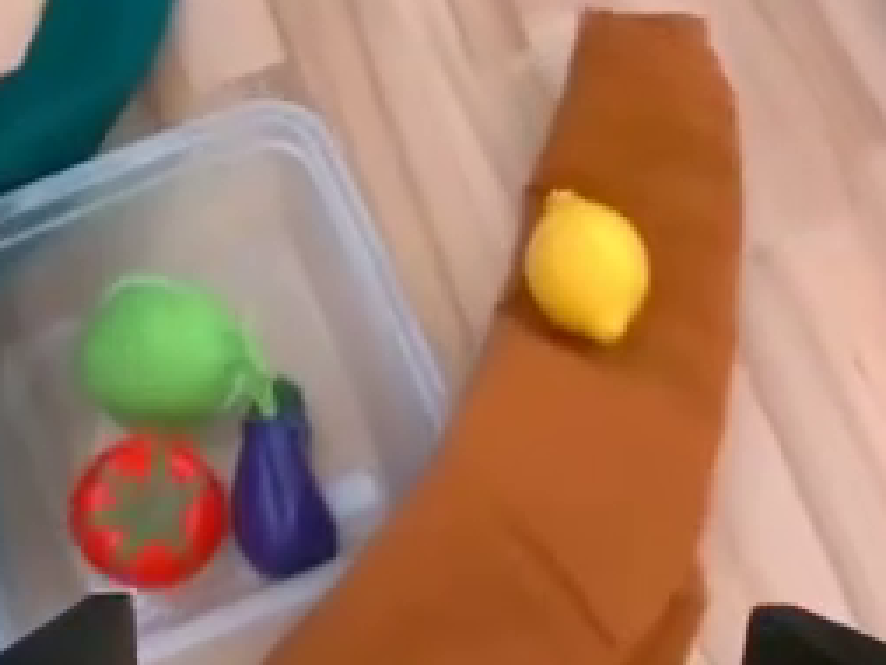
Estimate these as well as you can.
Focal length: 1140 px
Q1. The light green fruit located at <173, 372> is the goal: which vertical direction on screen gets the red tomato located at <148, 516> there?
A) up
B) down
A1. A

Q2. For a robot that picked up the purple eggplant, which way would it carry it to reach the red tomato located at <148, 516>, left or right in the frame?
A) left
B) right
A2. A

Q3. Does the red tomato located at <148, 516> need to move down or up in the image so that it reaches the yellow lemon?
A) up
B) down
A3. A

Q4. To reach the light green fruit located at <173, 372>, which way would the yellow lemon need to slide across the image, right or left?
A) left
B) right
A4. A

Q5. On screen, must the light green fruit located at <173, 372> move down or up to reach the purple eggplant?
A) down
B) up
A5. A

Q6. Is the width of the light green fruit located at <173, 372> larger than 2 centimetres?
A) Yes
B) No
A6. A

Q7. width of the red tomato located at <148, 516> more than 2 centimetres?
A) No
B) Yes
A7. B

